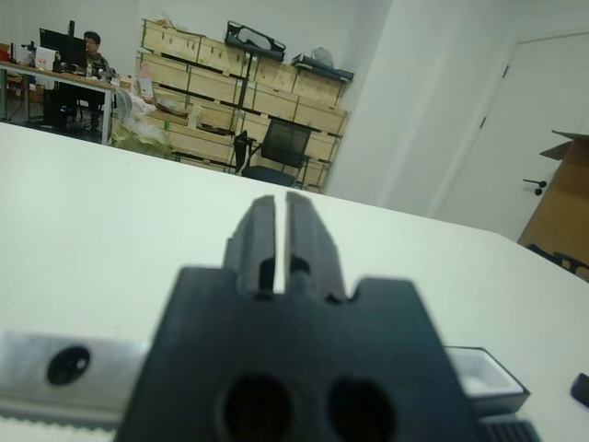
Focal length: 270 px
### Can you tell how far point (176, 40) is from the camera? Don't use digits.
seven feet

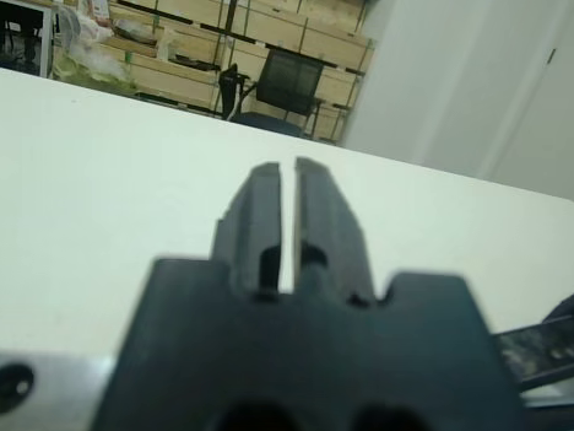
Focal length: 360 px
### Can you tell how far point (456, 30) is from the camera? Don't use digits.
eight feet

